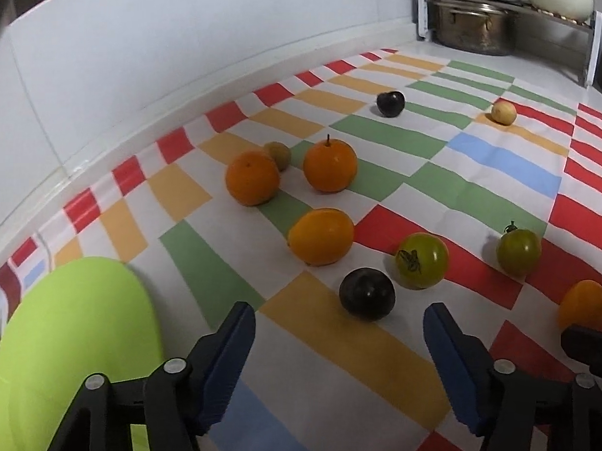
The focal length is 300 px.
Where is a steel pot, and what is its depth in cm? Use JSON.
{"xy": [469, 27], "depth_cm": 47.3}
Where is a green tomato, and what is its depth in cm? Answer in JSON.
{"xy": [421, 260], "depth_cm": 14.7}
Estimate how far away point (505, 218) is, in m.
0.187
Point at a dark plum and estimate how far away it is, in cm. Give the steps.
Location: (367, 294)
Endpoints: (347, 274), (387, 314)
Apparent size = √((387 − 347)² + (314 − 274)²) = 57 px
True size ≈ 2.8 cm
Distance from the camera = focal length × true size / apparent size = 300 × 2.8 / 57 = 14.7 cm
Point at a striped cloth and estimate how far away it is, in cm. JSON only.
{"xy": [498, 155], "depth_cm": 23.9}
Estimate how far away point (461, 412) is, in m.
0.069
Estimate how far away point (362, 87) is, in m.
0.374
